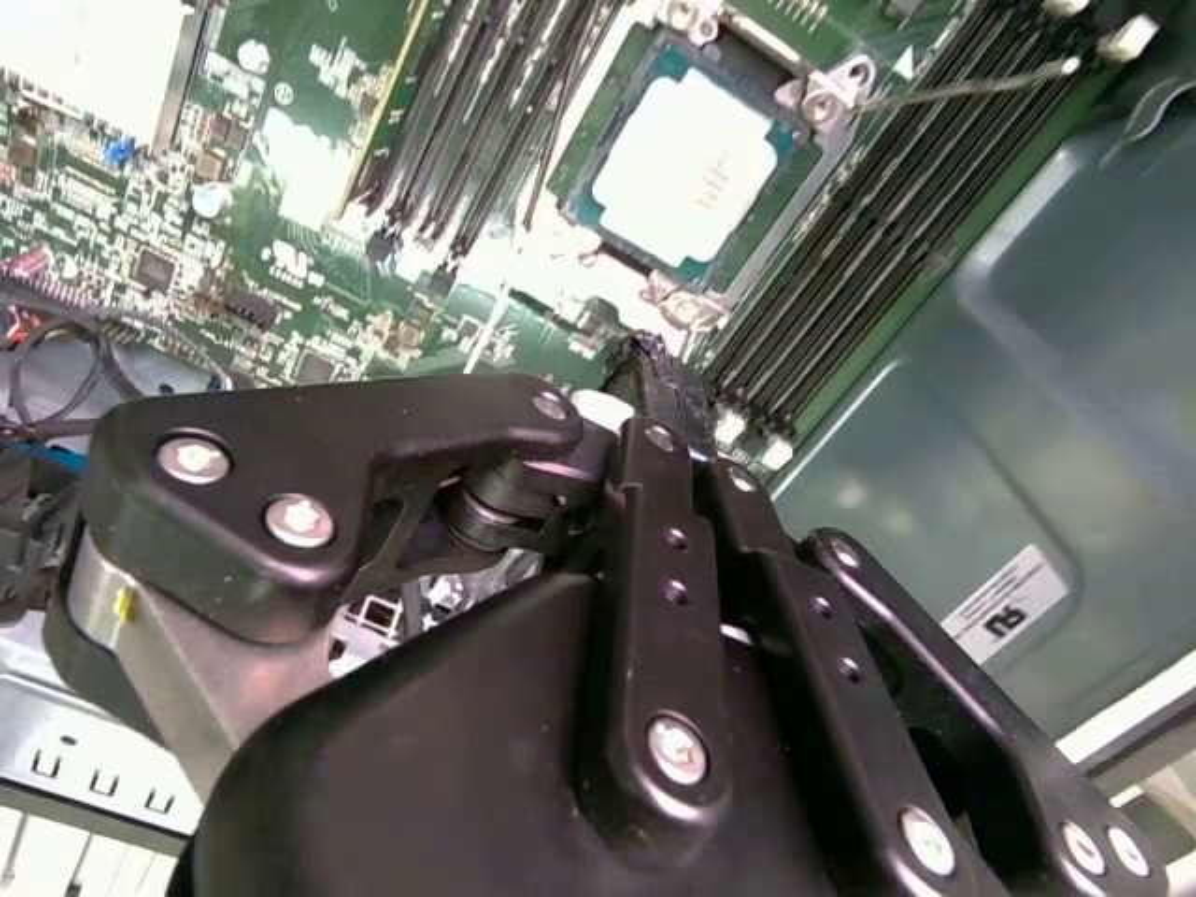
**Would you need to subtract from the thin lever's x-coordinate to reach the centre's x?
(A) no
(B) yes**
(B) yes

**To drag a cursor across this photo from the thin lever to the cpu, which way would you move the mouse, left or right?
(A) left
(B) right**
(A) left

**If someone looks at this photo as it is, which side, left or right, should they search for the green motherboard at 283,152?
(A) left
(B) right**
(A) left

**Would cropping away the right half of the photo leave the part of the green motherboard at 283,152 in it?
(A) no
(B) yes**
(B) yes

